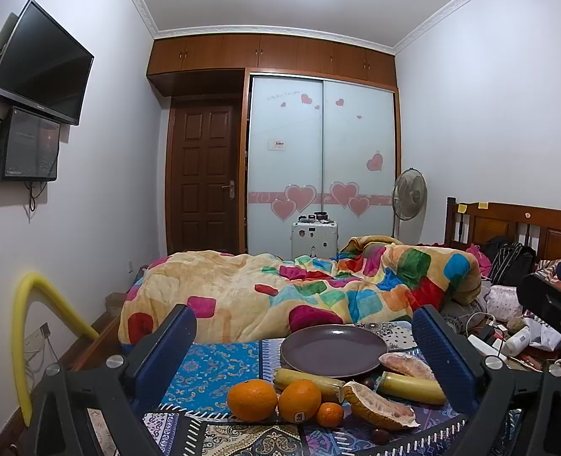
What's the distance from my viewpoint to the spot at (266, 59) (meters)?

approx. 2.08 m

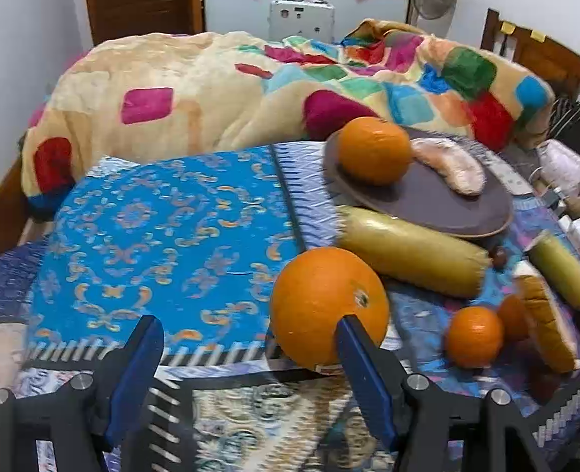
What's the distance from my viewpoint to the spot at (18, 99) (meters)?

approx. 1.04 m

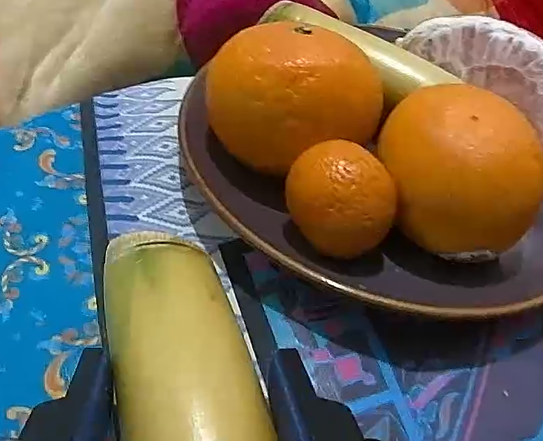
What's the distance from my viewpoint to the spot at (471, 390) (meters)?

approx. 0.14 m

